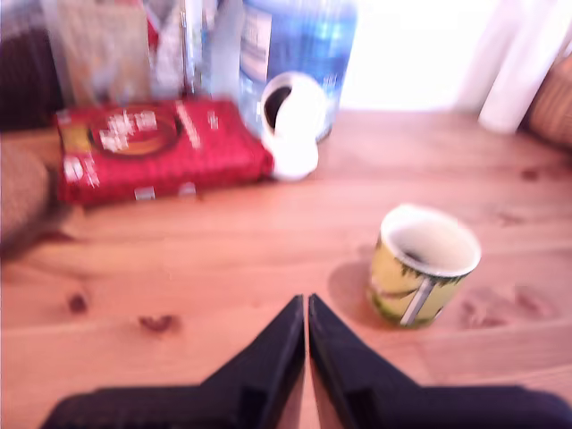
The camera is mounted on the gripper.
What's the distance to pixel 72,136 from the camera position in cm?
=> Approximately 45.5 cm.
What's the distance to the white ball at pixel 293,156 from the camera position in cm?
=> Approximately 49.8 cm.
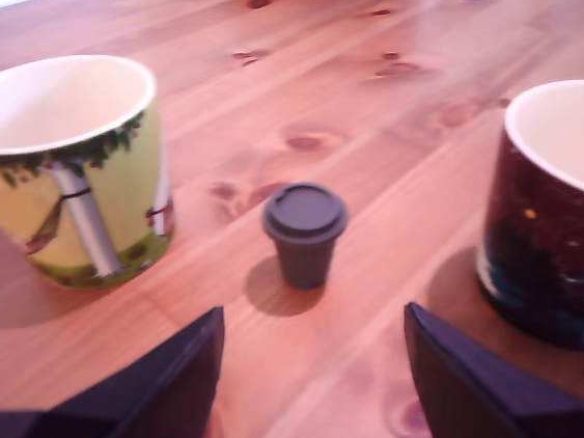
What's the distance to the dark planet mug at pixel 565,213 from the camera position in cm?
=> Approximately 14.7 cm.
What's the distance to the dark coffee capsule at pixel 306,231 from the camera position in cm?
=> Approximately 18.5 cm.
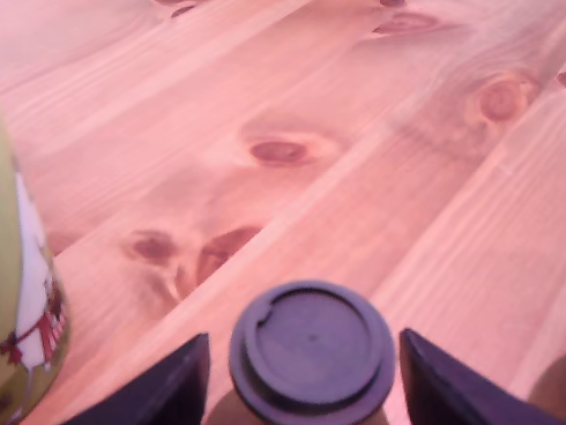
What's the distance to the table at pixel 393,122 from the camera position in cm?
=> Approximately 23.0 cm.
What's the distance to pixel 244,76 from the camera position in cm?
=> Approximately 25.5 cm.
